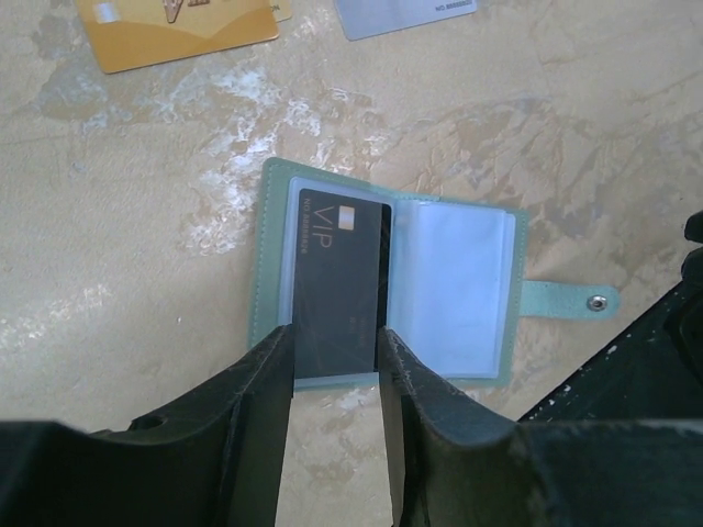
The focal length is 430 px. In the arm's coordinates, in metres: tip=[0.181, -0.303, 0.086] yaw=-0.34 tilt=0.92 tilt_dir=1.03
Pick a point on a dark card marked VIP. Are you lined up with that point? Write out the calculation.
Dark card marked VIP: at (336, 276)
Where the gripper would land if lowered straight down: (311, 326)
Error right in the picture ≈ 0.012 m
Error up in the picture ≈ 0.022 m
Picture right, in the arm's axes = (cos(yaw), sin(yaw)) = (cos(-0.34), sin(-0.34)) = (0.943, -0.333)
Picture up, in the arm's axes = (-sin(yaw), cos(yaw)) = (0.333, 0.943)
Move = error right · picture right + error up · picture up = 0.012 · (0.943, -0.333) + 0.022 · (0.333, 0.943) = (0.019, 0.017) m
Target = tip + move = (0.181, -0.303) + (0.019, 0.017) = (0.200, -0.286) m
Length of the move = √(0.019² + 0.017²) = 0.025 m
Lined up (within 0.02 m)? 0.025 ≥ 0.02, so no
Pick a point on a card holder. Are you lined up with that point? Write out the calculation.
Card holder: at (459, 288)
Where the gripper would land if lowered straight down: (311, 326)
Error right in the picture ≈ 0.083 m
Error up in the picture ≈ 0.018 m
Picture right, in the arm's axes = (cos(yaw), sin(yaw)) = (cos(-0.34), sin(-0.34)) = (0.943, -0.333)
Picture up, in the arm's axes = (-sin(yaw), cos(yaw)) = (0.333, 0.943)
Move = error right · picture right + error up · picture up = 0.083 · (0.943, -0.333) + 0.018 · (0.333, 0.943) = (0.084, -0.011) m
Target = tip + move = (0.181, -0.303) + (0.084, -0.011) = (0.265, -0.314) m
Length of the move = √(0.084² + (-0.011)²) = 0.085 m
Lined up (within 0.02 m)? 0.085 ≥ 0.02, so no
